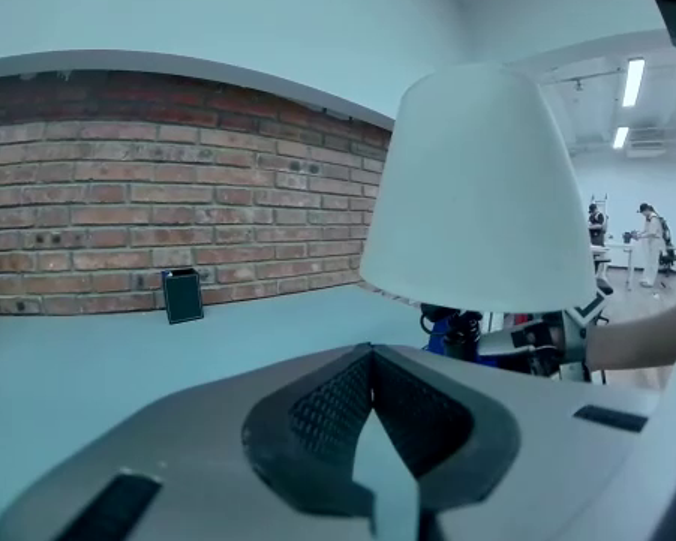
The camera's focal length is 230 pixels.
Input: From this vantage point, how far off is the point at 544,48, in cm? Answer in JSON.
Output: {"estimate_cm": 64.1}
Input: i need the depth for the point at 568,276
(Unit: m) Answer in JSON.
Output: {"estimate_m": 0.099}
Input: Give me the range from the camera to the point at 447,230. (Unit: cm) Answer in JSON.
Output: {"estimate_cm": 12.7}
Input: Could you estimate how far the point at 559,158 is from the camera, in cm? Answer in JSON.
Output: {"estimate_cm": 9.9}
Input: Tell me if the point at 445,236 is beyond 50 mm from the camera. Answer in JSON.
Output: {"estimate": true}
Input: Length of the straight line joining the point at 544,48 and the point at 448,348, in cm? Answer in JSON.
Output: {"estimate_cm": 193.0}
